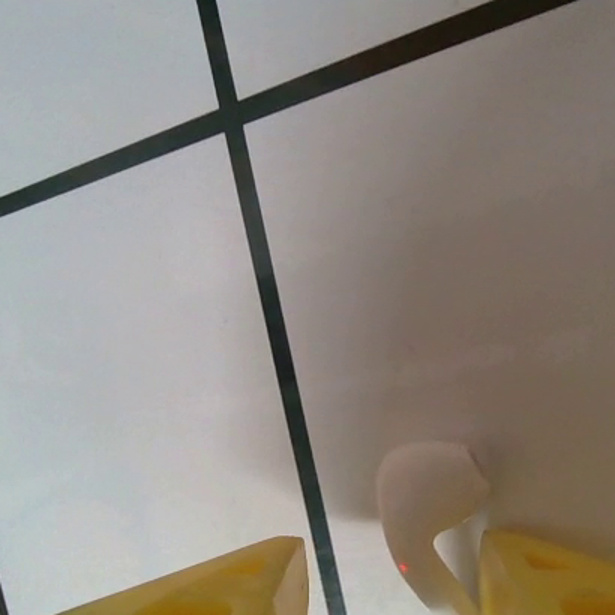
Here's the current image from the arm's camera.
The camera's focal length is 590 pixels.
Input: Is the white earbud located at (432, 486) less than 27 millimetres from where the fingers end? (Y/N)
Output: Y
